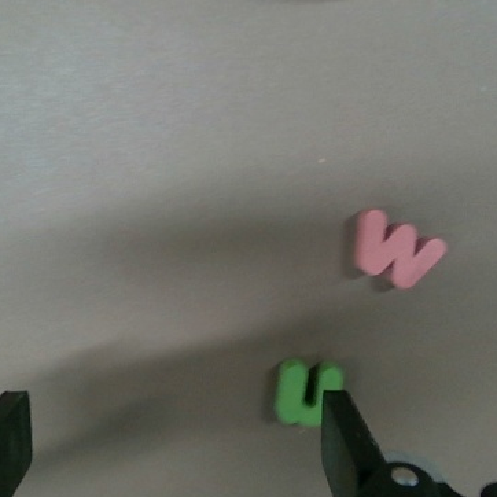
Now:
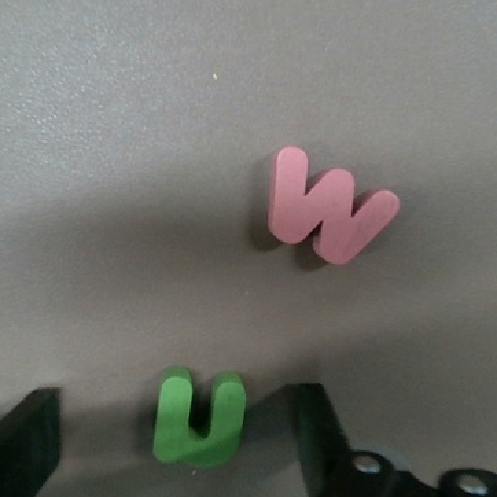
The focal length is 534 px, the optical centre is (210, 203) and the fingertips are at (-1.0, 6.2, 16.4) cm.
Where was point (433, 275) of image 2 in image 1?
[468, 295]
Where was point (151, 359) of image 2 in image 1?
[274, 353]
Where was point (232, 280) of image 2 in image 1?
[330, 299]
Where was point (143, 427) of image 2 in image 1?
[268, 399]
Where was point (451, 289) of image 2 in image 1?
[487, 309]
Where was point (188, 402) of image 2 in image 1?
[303, 381]
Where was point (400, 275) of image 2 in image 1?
[445, 295]
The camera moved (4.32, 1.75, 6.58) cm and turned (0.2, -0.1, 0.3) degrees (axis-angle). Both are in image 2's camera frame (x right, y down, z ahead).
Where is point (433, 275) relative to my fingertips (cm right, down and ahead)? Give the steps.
Same point in image 1: (468, 295)
Lens distortion: small
With the camera's turn undone = (468, 295) rotated by (-0.2, 0.1, -0.3) degrees = (470, 296)
Parallax in x = 470 − 433 = 37 px
Pixels from centre = 470 − 210 = 260 px
Depth = (focal length × move right − pixels from centre × move ahead) ÷ parallax = (534 × 4.32 − 260 × 6.58) ÷ 37 = (2306.88 − 1710.8) ÷ 37 = 596.08 ÷ 37 = 16.1 cm
Right of the camera = (x − centre x) × depth ÷ focal length = (433 − 210) × 16.1 ÷ 534 = 6.7 cm
Down from the camera = (y − centre y) × depth ÷ focal length = (275 − 203) × 16.1 ÷ 534 = 2.2 cm
From the fingertips = (right, down, depth) − fingertips = (6.7, 2.2, 16.1) − (-1.0, 6.2, 16.4) = (7.7, -4.0, -0.3) cm
If I closed now, would that point be between the fingertips? no
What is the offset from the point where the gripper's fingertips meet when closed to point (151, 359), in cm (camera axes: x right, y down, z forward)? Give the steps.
Same point in image 1: (274, 353)
Lens distortion: small
With the camera's turn undone = (274, 353) rotated by (-0.2, 0.1, -0.3) degrees = (276, 355)
Parallax in x = 276 − 151 = 125 px
Pixels from centre = 276 − 210 = 66 px
Depth = (focal length × move right − pixels from centre × move ahead) ÷ parallax = (534 × 4.32 − 66 × 6.58) ÷ 125 = (2306.88 − 434.28) ÷ 125 = 1872.6 ÷ 125 = 15.0 cm
Right of the camera = (x − centre x) × depth ÷ focal length = (151 − 210) × 15.0 ÷ 534 = -1.7 cm
Down from the camera = (y − centre y) × depth ÷ focal length = (359 − 203) × 15.0 ÷ 534 = 4.4 cm
From the fingertips = (right, down, depth) − fingertips = (-1.7, 4.4, 15.0) − (-1.0, 6.2, 16.4) = (-0.7, -1.8, -1.4) cm
If I closed now, would that point be between the fingertips? no
